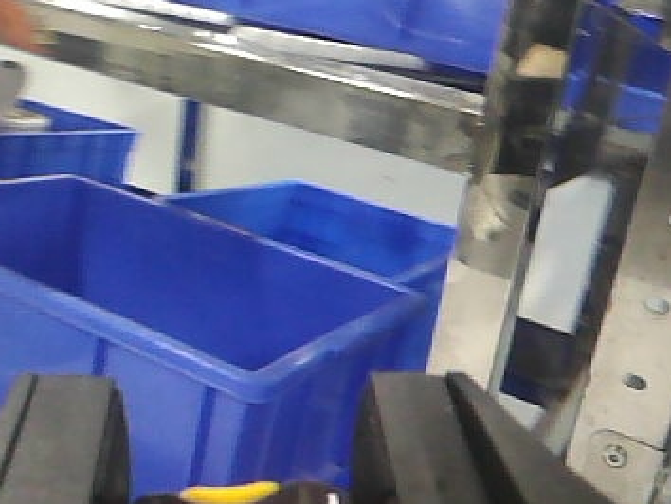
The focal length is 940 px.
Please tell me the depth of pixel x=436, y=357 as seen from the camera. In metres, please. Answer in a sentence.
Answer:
The range from the camera to pixel x=436, y=357 is 0.569 metres.
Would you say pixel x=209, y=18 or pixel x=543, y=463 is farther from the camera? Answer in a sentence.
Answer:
Between pixel x=543, y=463 and pixel x=209, y=18, the one that lies farther from the camera is pixel x=209, y=18.
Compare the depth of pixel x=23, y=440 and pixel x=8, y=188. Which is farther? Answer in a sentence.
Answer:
Comparing pixel x=8, y=188 and pixel x=23, y=440, the more distant object is pixel x=8, y=188.
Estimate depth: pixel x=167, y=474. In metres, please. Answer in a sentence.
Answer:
From the lens, pixel x=167, y=474 is about 0.688 metres away.
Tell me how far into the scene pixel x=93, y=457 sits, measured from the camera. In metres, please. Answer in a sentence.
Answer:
The range from the camera to pixel x=93, y=457 is 0.104 metres.
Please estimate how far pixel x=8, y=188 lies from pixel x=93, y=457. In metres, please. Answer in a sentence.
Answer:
The estimated distance from pixel x=93, y=457 to pixel x=8, y=188 is 0.948 metres.
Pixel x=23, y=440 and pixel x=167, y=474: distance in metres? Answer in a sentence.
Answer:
The segment joining pixel x=23, y=440 and pixel x=167, y=474 has a length of 0.606 metres.
